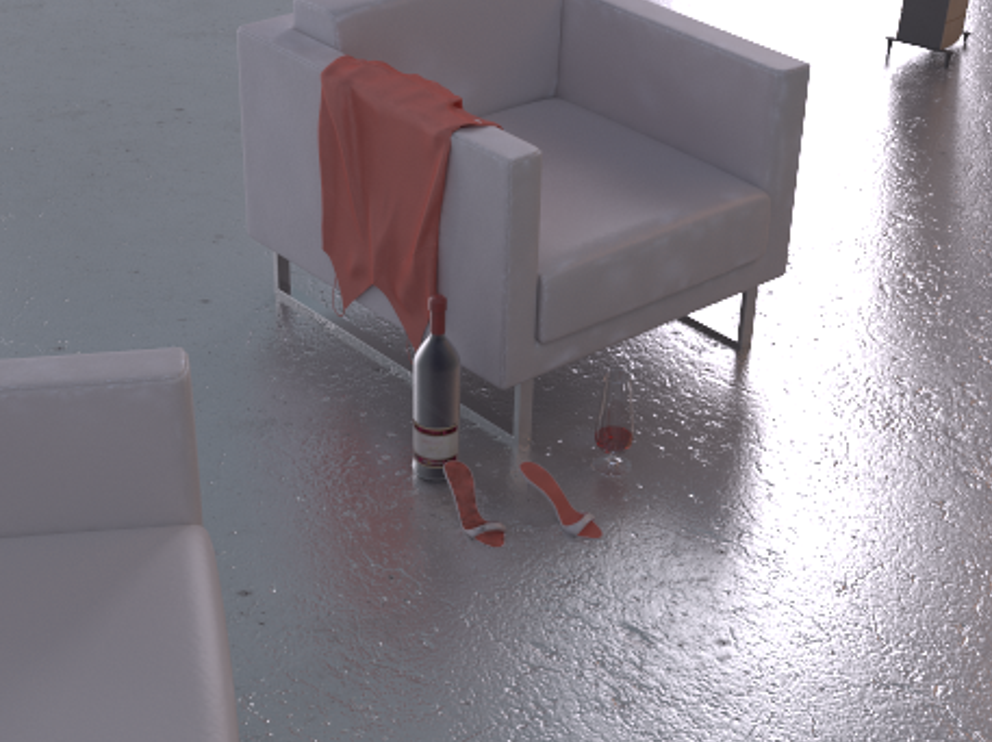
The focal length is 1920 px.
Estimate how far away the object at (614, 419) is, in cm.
429.7
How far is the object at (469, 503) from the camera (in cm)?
413.9
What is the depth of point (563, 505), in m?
4.12
